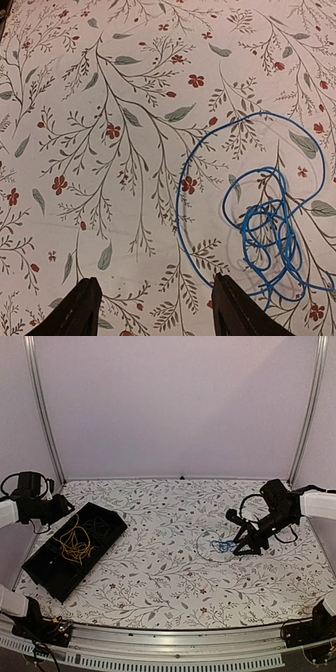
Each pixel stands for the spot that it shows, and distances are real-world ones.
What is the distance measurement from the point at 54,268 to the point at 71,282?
0.072 feet

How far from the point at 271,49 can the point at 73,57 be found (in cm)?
23.6

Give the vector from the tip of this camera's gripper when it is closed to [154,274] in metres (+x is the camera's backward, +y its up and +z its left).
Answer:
(-0.088, -0.035, 0.005)

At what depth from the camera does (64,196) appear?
210 mm

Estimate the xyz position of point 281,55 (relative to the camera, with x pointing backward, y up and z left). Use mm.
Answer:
(-224, 123, -127)

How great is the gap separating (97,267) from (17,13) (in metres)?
0.472

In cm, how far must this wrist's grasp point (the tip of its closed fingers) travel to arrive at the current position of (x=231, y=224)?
10.0

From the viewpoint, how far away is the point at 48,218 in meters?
0.205

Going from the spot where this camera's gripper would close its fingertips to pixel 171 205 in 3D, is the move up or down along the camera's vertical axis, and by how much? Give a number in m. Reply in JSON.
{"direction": "up", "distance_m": 0.021}

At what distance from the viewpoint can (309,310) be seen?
15.4 centimetres

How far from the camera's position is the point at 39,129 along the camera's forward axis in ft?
0.773

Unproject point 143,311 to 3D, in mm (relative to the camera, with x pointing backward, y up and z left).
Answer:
(-173, -119, 19)

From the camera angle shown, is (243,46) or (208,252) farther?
(243,46)

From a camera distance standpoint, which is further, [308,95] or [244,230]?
[308,95]

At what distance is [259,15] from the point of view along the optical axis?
0.244m

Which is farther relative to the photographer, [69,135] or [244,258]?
[69,135]

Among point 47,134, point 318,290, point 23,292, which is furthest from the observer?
point 47,134

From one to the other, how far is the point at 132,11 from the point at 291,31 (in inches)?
8.15

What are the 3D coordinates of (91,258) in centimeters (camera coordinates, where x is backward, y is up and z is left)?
(-19.0, -7.9, 6.5)

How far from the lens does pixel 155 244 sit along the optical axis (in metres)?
0.188

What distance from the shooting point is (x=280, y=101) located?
0.686ft

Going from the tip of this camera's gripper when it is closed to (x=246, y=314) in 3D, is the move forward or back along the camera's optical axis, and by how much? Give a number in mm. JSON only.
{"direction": "back", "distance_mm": 30}

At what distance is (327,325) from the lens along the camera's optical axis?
0.147 meters

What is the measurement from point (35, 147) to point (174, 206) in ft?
0.526

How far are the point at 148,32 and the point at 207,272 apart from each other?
263mm

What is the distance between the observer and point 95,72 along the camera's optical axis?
24.7 centimetres

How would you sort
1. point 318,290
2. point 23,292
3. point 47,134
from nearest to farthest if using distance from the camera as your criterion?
point 318,290
point 23,292
point 47,134
